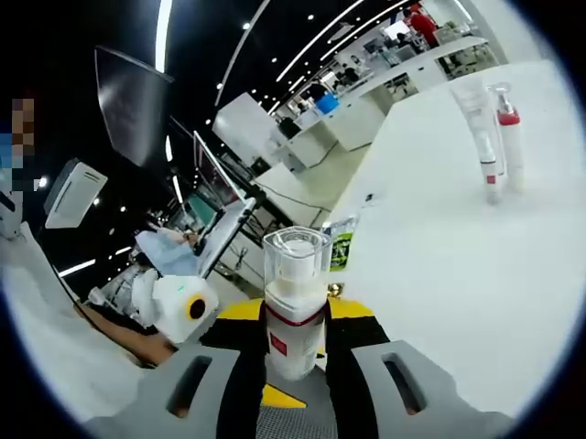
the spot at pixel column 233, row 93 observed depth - 3.9 m
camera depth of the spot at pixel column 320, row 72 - 4.5 m
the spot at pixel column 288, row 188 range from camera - 2.1 m
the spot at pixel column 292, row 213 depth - 2.1 m
